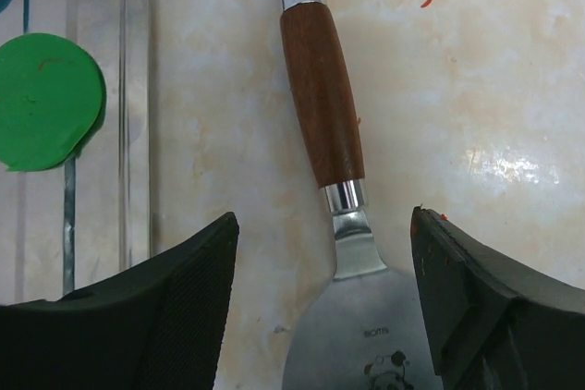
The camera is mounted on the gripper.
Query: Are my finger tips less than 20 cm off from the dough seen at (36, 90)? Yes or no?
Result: yes
